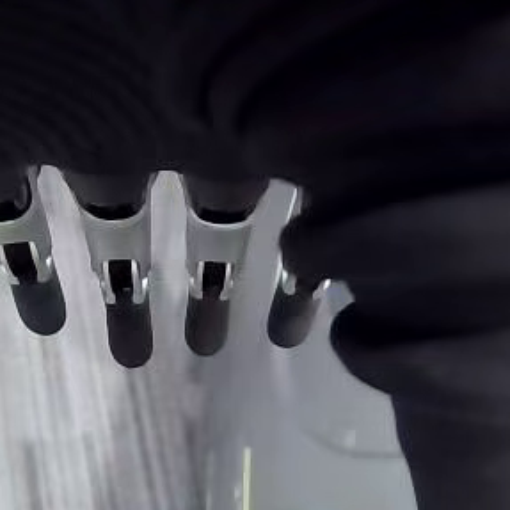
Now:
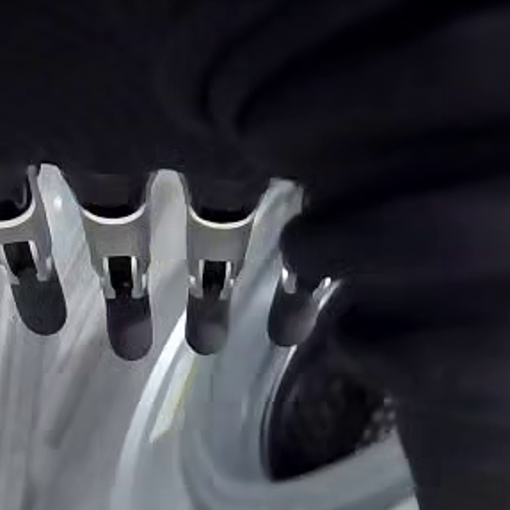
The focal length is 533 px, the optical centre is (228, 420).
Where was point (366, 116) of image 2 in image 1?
on the gripper
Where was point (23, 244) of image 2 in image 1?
on the gripper
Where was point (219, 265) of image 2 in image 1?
on the gripper
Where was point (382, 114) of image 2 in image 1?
on the gripper
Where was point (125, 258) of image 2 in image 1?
on the gripper
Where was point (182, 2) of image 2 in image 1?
on the gripper
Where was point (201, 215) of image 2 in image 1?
on the gripper
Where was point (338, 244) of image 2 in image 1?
on the gripper
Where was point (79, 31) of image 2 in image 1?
on the gripper
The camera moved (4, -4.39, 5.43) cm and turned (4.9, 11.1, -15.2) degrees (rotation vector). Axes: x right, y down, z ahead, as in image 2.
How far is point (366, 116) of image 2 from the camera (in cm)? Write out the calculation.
In image 1: it moves with the camera, so can't triangulate
Depth ≈ 5.3 cm
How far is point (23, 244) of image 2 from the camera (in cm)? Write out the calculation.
In image 1: it moves with the camera, so can't triangulate
Depth ≈ 14.3 cm
